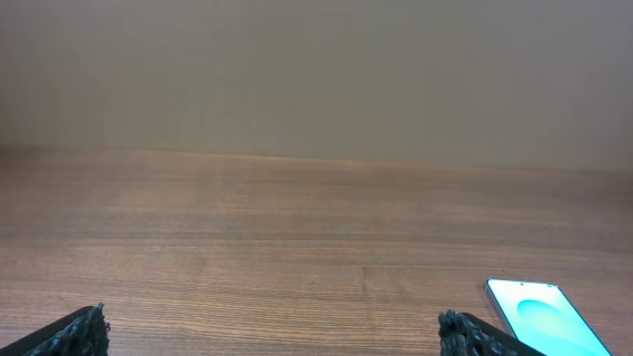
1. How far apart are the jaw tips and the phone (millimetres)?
~331 mm
